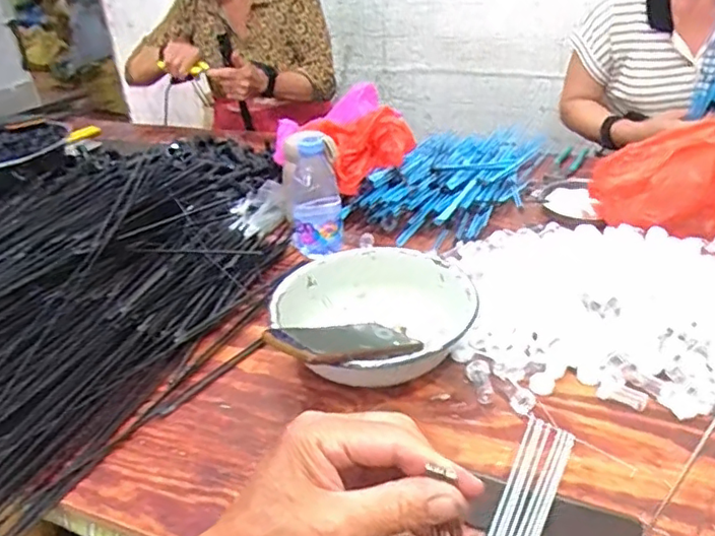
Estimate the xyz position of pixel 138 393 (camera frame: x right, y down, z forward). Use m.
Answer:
(-0.222, 0.127, 0.631)

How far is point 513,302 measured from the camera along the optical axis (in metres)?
0.699

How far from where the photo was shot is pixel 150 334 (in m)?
0.683

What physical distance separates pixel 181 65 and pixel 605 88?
3.083 feet

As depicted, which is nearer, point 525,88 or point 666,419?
point 666,419

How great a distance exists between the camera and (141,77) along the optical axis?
156.1 centimetres

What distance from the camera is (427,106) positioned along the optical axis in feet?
6.569

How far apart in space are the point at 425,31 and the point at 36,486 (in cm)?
170.0

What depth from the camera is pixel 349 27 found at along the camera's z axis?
195.2 cm

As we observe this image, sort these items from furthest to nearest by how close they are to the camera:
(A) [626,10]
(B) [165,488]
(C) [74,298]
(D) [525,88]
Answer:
(D) [525,88]
(A) [626,10]
(C) [74,298]
(B) [165,488]

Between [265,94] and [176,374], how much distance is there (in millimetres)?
985

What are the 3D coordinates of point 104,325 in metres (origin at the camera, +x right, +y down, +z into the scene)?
(-0.275, 0.062, 0.675)

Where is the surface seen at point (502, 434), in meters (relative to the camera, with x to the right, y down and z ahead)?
(0.131, 0.151, 0.564)

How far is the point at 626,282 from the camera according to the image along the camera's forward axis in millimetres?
701

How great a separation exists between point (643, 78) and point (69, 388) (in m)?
1.190

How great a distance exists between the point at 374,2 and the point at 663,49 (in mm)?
903

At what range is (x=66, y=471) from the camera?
0.552m

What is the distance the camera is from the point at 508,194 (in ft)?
3.141

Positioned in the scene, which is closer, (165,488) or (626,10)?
(165,488)

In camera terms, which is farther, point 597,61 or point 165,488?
point 597,61

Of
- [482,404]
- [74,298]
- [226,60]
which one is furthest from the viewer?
[226,60]

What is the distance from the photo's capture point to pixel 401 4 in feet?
6.034

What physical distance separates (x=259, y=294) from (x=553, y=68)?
1.358 m
